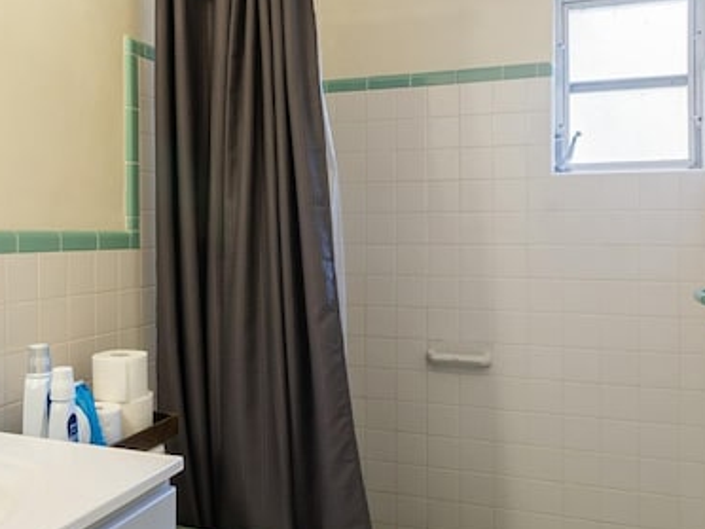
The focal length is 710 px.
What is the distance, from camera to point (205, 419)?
1955mm

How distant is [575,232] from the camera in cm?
252

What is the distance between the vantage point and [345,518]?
6.21 feet

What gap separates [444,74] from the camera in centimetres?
259

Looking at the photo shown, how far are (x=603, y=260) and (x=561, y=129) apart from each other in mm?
496

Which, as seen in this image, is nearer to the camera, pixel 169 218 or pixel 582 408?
pixel 169 218

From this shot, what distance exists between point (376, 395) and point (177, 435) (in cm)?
108

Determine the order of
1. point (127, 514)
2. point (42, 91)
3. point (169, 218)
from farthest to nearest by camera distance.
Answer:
1. point (169, 218)
2. point (42, 91)
3. point (127, 514)

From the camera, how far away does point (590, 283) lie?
8.25 feet

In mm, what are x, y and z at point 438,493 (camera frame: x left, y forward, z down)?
(-310, 2665, 845)

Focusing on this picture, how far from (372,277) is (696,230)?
3.55 feet

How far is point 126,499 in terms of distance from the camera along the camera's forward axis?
3.32ft

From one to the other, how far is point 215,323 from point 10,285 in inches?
22.8

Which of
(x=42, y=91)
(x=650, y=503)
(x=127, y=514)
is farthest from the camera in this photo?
(x=650, y=503)

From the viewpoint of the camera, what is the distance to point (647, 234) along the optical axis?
8.09 feet

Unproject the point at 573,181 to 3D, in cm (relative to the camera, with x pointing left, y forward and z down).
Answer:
(-74, 251, -28)

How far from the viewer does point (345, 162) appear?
2719 mm

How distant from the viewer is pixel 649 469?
248 centimetres

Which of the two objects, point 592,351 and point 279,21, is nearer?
point 279,21

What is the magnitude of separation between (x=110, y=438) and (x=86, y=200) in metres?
0.64

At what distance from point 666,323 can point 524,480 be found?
2.37 ft

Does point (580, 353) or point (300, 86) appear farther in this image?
point (580, 353)

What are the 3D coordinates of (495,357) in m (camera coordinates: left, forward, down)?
(-0.50, 2.60, 0.33)
